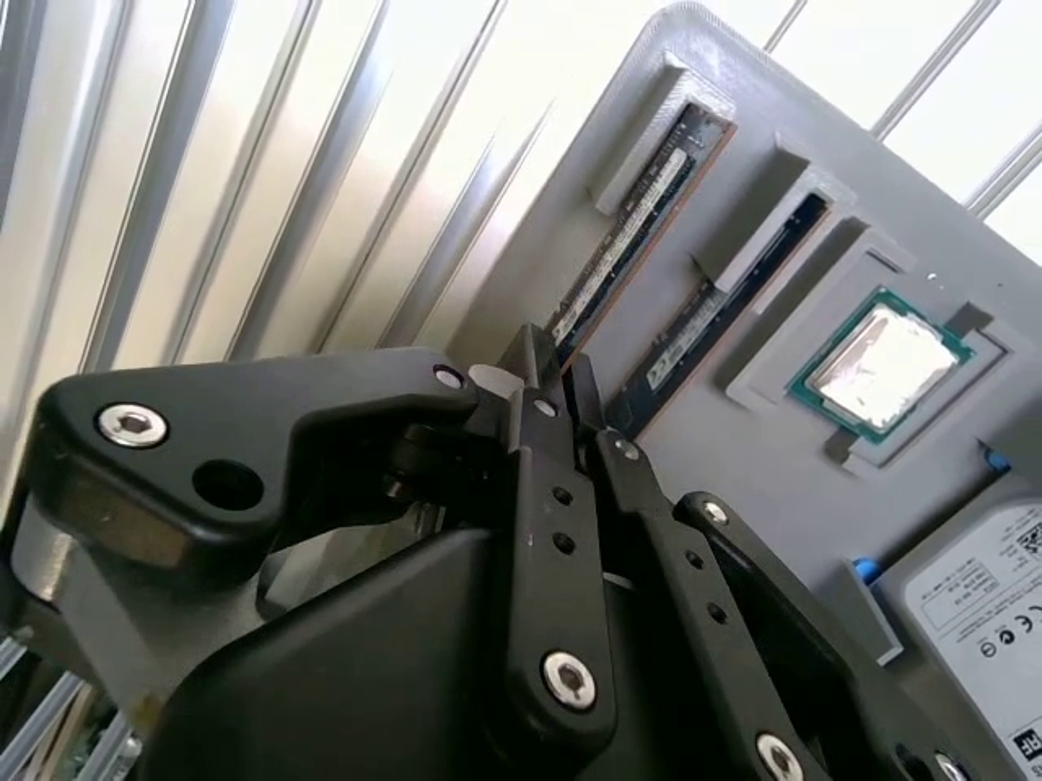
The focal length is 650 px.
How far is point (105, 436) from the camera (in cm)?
6.3
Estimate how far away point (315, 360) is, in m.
0.10
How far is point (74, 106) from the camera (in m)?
0.17
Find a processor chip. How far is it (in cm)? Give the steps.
Location: (888, 357)
Edge pixels: (835, 420), (926, 319)
Size in the image = √((926 − 835)² + (420 − 319)²) = 136 px
Physical size ≈ 3.6 cm
Distance = focal length × physical size ÷ size in the image = 650 × 3.6 ÷ 136 = 17.2 cm
